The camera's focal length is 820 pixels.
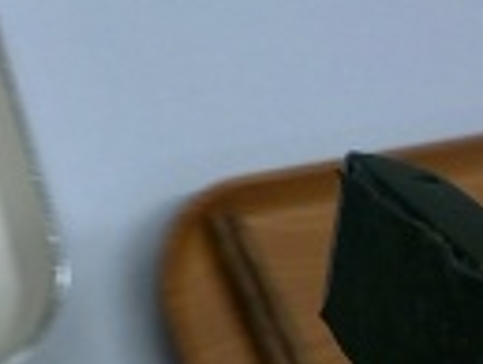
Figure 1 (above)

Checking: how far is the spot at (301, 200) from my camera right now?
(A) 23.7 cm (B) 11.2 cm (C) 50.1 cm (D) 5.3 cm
A
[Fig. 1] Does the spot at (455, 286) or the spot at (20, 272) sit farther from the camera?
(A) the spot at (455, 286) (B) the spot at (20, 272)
B
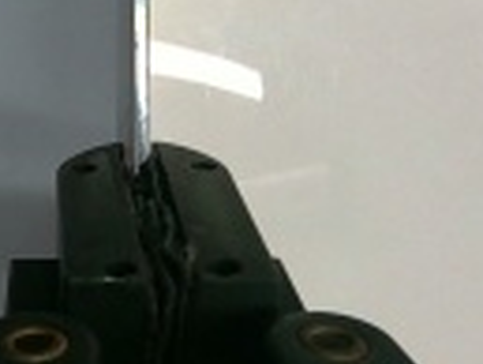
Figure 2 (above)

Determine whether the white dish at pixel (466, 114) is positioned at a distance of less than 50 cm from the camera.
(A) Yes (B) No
A
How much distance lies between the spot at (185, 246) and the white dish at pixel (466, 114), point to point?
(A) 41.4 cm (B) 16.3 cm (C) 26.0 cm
B
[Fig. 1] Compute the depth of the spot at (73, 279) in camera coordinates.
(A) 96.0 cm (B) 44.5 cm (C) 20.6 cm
C
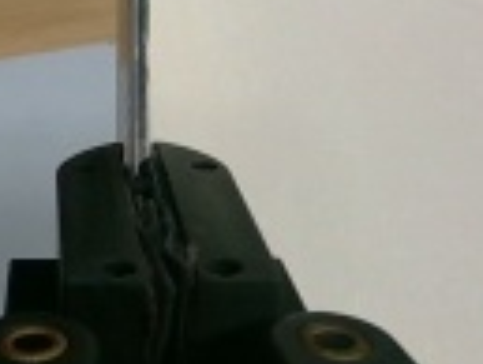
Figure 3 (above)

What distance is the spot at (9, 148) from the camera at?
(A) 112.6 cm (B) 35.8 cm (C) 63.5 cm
B
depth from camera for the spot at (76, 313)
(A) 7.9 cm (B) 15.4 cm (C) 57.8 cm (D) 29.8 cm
A
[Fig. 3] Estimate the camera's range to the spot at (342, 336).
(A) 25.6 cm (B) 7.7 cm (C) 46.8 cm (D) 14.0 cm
B
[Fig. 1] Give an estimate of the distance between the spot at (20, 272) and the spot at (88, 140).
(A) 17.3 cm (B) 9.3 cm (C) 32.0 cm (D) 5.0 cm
D
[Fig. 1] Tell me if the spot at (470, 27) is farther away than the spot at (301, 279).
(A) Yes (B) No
A
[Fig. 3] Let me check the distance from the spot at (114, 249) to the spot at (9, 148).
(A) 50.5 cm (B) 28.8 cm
B
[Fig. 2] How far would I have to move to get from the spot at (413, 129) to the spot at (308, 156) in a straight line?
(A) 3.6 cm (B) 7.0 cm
A
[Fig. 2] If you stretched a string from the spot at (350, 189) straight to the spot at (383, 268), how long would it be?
2.0 cm
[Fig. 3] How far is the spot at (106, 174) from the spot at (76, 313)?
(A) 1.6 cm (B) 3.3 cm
B
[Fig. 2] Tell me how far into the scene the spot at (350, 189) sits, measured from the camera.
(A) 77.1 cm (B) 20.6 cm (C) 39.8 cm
B
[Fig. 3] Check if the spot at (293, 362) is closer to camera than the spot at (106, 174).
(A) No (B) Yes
B
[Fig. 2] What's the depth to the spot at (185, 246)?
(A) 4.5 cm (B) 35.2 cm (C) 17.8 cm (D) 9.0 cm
D
